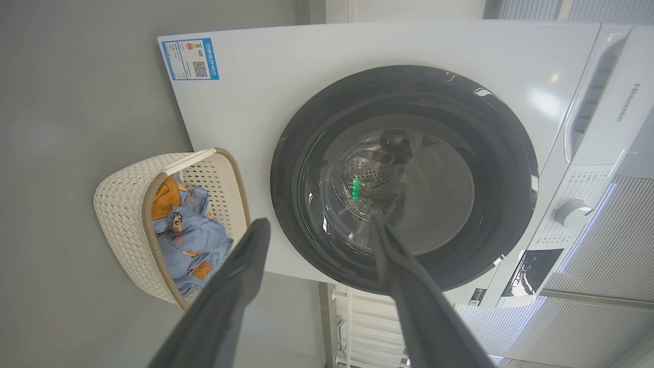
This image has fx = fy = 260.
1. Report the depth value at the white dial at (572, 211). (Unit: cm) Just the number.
40.4
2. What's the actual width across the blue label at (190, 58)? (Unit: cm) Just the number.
6.7
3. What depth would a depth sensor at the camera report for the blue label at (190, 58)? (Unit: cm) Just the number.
44.1
